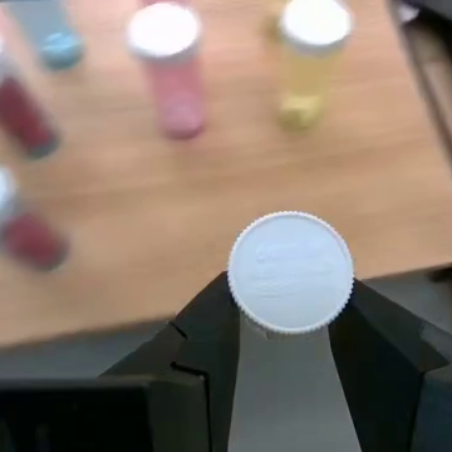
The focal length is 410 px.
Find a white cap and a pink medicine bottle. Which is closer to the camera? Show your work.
White cap: at (290, 268), depth ≈ 8.5 cm
Pink medicine bottle: at (165, 24), depth ≈ 15.6 cm
Depths: 8.5 < 15.6
Closer to the camera: white cap
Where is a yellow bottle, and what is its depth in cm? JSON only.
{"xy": [315, 19], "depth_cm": 15.8}
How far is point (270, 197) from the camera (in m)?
0.201
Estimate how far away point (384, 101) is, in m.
0.221
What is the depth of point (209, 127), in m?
0.213
